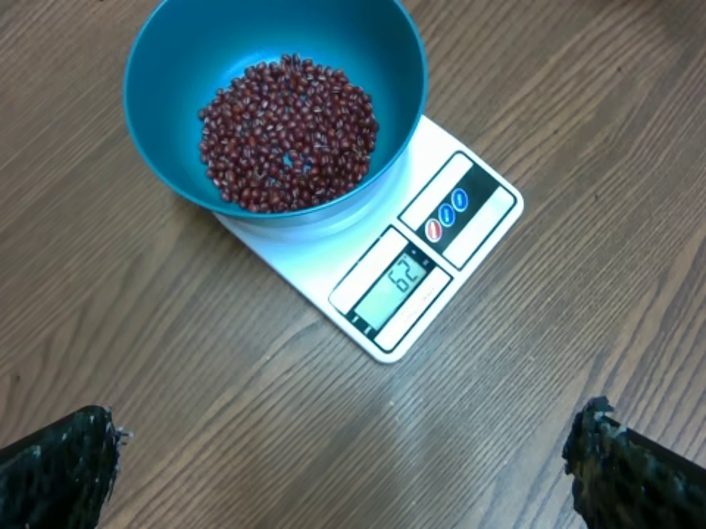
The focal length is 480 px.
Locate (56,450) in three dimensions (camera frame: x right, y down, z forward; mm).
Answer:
(-48, 30, 77)

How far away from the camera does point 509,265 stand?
0.33m

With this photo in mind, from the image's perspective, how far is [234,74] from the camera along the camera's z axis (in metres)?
0.33

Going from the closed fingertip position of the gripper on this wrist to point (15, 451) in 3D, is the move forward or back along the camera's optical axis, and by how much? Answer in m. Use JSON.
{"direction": "back", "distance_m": 0.024}

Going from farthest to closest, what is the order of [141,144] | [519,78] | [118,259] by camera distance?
[519,78] → [118,259] → [141,144]

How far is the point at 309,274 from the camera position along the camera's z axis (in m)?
0.31

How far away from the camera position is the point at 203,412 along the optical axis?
314 millimetres

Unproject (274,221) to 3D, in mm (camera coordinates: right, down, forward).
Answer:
(-41, -23, 249)

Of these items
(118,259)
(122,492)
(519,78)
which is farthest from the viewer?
(519,78)

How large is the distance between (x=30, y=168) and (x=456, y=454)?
375 mm

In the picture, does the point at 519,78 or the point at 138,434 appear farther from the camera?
the point at 519,78

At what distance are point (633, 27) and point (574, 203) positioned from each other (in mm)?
164

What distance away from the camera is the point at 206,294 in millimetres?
334

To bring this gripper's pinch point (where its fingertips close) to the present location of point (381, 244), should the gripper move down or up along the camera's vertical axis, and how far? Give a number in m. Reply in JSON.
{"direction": "up", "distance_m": 0.047}

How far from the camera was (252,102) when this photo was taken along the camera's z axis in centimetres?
31.9

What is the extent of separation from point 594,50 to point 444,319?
249 millimetres

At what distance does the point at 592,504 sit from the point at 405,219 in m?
0.24

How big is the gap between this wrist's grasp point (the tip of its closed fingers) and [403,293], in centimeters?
22.2

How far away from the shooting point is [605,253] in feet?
1.10

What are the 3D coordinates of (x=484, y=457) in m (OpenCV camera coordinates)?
(0.084, 0.123, 0.303)

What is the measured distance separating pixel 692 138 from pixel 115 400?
45.4 cm

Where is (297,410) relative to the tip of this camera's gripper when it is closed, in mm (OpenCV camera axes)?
(-35, 62, 218)

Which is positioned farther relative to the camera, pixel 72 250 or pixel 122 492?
pixel 72 250

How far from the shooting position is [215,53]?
1.028 feet

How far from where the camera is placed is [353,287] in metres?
0.31

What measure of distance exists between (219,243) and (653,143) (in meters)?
0.33
